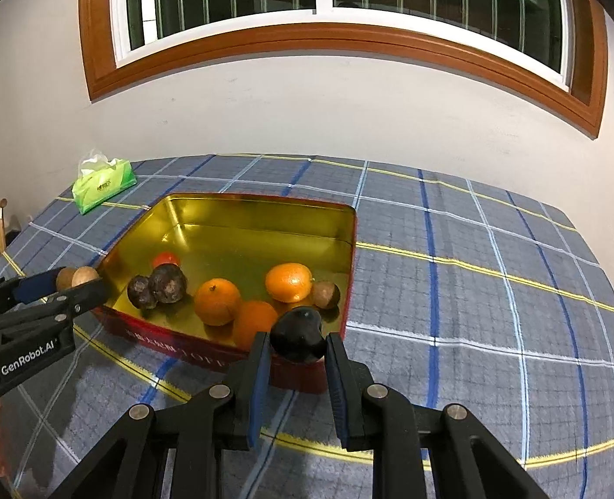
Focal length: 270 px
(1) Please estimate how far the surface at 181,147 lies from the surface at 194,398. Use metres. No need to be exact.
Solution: roughly 0.77 metres
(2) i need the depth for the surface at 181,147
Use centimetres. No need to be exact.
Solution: roughly 68 centimetres
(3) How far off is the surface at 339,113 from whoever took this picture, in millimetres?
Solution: roughly 553 millimetres
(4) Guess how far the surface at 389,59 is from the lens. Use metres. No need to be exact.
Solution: roughly 0.45 metres
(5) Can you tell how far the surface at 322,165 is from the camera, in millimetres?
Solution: roughly 468 millimetres
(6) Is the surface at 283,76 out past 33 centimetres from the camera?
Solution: yep
